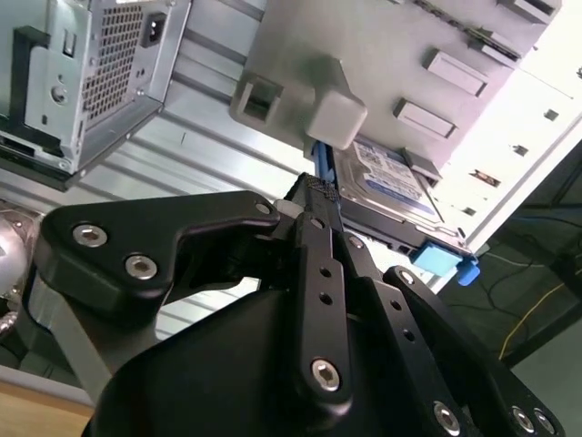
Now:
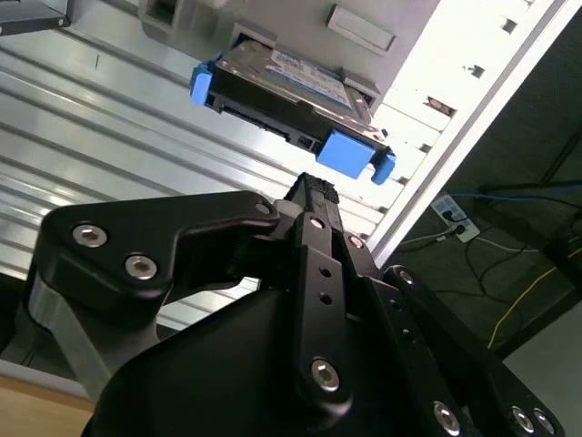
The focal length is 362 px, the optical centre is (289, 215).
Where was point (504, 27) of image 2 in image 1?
[547, 115]
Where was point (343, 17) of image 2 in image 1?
[411, 111]
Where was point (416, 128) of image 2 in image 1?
[462, 195]
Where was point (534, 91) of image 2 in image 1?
hidden
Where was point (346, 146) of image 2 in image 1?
[438, 255]
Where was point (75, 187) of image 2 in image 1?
hidden
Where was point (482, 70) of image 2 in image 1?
[526, 150]
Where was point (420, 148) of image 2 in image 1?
[465, 211]
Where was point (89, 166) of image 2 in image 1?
hidden
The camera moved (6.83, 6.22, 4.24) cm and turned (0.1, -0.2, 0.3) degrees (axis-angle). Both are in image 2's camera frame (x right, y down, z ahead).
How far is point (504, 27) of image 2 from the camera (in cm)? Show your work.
Match in image 1: (547, 115)
Lens distortion: small
With the camera's turn undone = (547, 115) rotated by (-0.1, 0.2, -0.3) degrees = (548, 114)
Shift in y = 114 − 27 = 87 px
Pixels from centre = 114 − 215 = -101 px
Depth = (focal length × move down − pixels from centre × move ahead) / shift = (362 × 6.22 − (-101) × 4.24) / 87 = (2251.64 − (-428.24)) / 87 = 2679.88 / 87 = 30.8 cm
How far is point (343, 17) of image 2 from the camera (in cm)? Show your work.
Match in image 1: (411, 111)
Lens distortion: small
With the camera's turn undone = (411, 111) rotated by (-0.1, 0.2, -0.3) degrees = (412, 111)
Shift in y = 111 − 17 = 94 px
Pixels from centre = 111 − 215 = -104 px
Depth = (focal length × move down − pixels from centre × move ahead) / shift = (362 × 6.22 − (-104) × 4.24) / 94 = (2251.64 − (-440.96)) / 94 = 2692.6 / 94 = 28.6 cm
